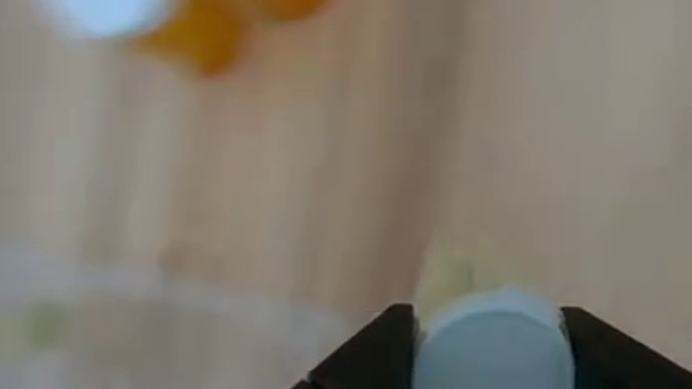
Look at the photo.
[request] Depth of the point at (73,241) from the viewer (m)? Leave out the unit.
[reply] 0.280
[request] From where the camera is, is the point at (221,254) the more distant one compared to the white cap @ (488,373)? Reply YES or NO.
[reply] YES
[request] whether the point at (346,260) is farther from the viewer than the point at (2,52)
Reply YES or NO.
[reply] NO
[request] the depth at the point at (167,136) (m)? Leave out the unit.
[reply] 0.272
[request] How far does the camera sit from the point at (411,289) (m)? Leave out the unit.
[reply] 0.244
